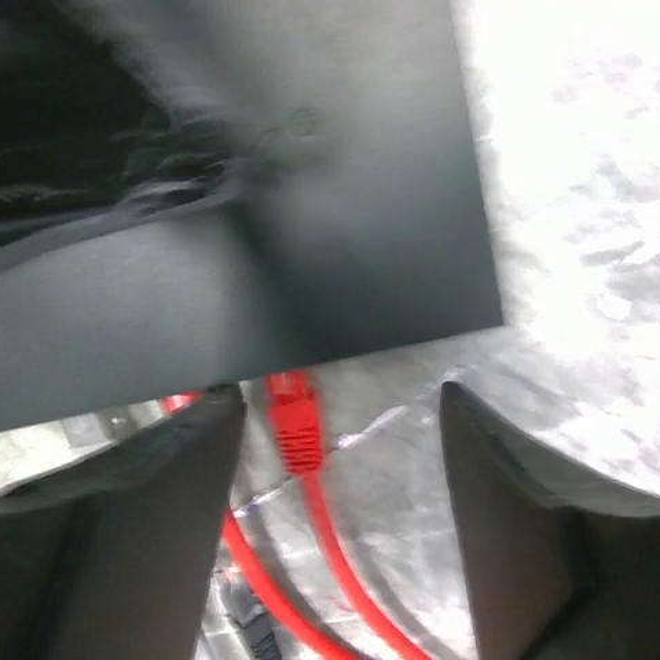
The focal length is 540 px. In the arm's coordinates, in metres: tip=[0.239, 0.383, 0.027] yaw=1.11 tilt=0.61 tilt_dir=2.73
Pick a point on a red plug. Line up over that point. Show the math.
Red plug: at (296, 413)
Where the gripper would land: (341, 380)
Offset right in the picture: about -0.011 m
Offset up in the picture: about -0.003 m
Picture right, in the arm's axes = (cos(yaw), sin(yaw)) = (cos(1.11), sin(1.11)) = (0.445, 0.896)
Picture up, in the arm's axes = (-sin(yaw), cos(yaw)) = (-0.896, 0.445)
Move = offset right * picture right + offset up * picture up = -0.011 * (0.445, 0.896) + (-0.003) * (-0.896, 0.445) = (-0.002, -0.011) m
Target = tip + move = (0.239, 0.383) + (-0.002, -0.011) = (0.237, 0.372) m
Distance to move = sqrt((-0.002)^2 + (-0.011)^2) = 0.011 m
Lined up before the move (within 0.02 m)? 0.011 < 0.02, so yes
